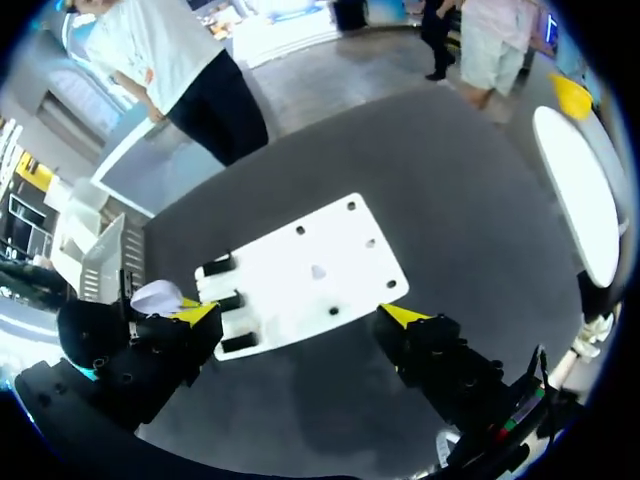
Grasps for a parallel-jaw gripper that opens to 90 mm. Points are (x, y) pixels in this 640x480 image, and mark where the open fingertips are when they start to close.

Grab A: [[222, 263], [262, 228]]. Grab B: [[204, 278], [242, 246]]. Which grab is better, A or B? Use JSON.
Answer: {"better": "B", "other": "finger_hits_object"}

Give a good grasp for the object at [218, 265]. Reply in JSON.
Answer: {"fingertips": [[222, 256], [227, 279]]}

